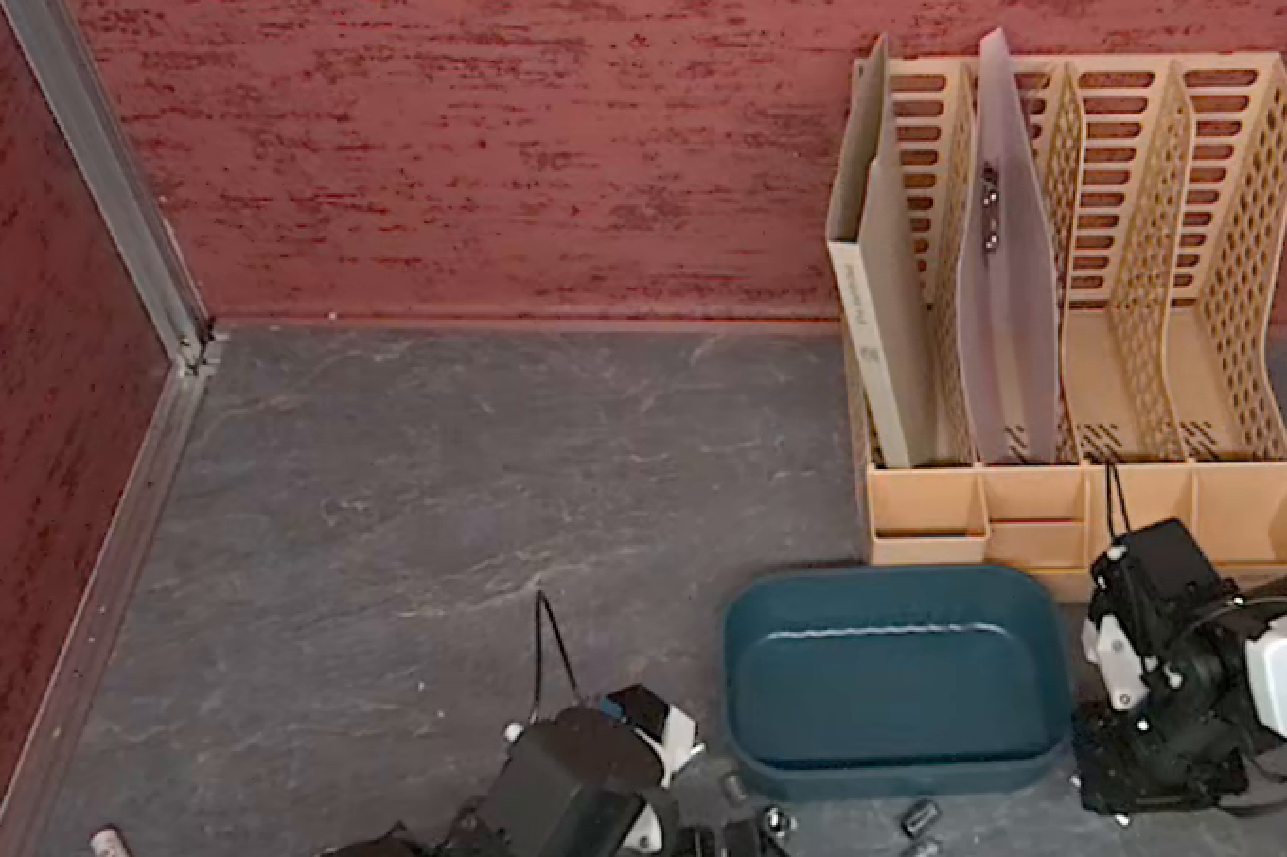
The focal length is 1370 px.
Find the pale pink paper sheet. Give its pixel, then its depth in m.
(1007, 364), 1.201 m
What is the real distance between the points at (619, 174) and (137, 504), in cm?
49.7
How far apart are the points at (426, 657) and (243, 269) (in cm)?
43.1
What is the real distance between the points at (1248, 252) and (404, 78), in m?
0.686
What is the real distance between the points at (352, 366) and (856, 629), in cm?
51.3
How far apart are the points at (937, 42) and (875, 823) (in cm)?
57.7
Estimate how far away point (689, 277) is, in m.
1.226
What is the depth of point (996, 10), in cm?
101.9
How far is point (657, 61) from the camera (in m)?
1.054
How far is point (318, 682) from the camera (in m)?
1.009
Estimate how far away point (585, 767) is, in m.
0.597
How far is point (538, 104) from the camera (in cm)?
108.5
